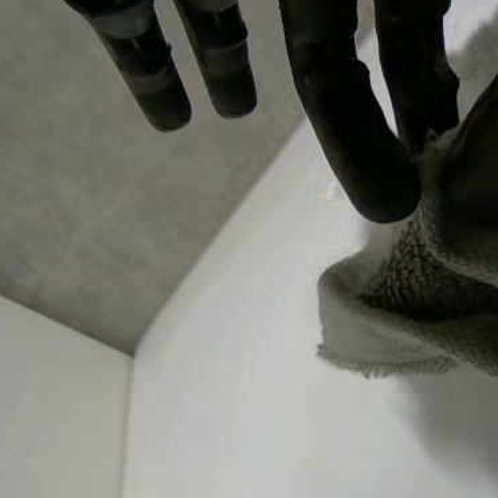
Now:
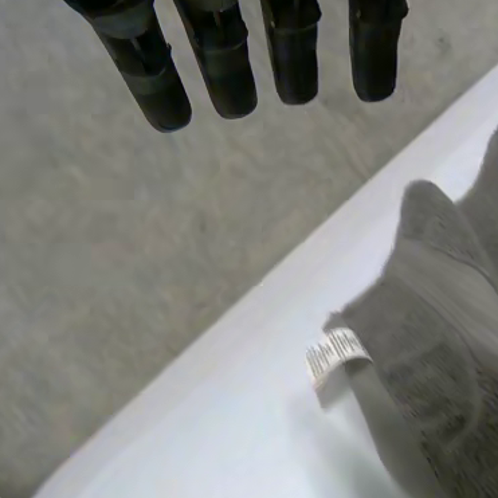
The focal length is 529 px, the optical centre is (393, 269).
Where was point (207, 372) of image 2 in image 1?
[256, 227]
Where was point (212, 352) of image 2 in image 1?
[258, 209]
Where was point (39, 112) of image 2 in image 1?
out of view
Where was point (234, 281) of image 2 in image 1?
[267, 141]
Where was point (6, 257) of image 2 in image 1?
[59, 146]
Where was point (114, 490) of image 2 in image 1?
[198, 330]
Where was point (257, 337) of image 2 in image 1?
[293, 190]
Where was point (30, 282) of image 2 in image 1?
[86, 166]
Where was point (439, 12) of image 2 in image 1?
out of view
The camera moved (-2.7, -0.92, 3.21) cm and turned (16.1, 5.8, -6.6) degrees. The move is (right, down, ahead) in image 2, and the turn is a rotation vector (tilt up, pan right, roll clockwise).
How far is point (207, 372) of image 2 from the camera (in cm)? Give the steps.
Same point in image 1: (256, 227)
Lens distortion: small
Without the rotation = (256, 227) rotated by (-16.1, -5.8, 6.6) degrees = (192, 358)
Disparity in x = 192 - 207 = -15 px
Pixels from centre = 192 - 393 = -201 px
Depth = (focal length × move right - pixels from centre × move ahead) / disparity = (529 × (-2.7) - (-201) × 3.21) / (-15) = (-1428.3 - (-645.21)) / (-15) = -783.09 / (-15) = 52.2 cm
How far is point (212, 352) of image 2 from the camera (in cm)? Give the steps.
Same point in image 1: (258, 209)
Lens distortion: small
Without the rotation = (258, 209) rotated by (-16.1, -5.8, 6.6) degrees = (198, 340)
Disparity in x = 198 - 212 = -14 px
Pixels from centre = 198 - 393 = -195 px
Depth = (focal length × move right - pixels from centre × move ahead) / disparity = (529 × (-2.7) - (-195) × 3.21) / (-14) = (-1428.3 - (-625.95)) / (-14) = -802.35 / (-14) = 57.3 cm
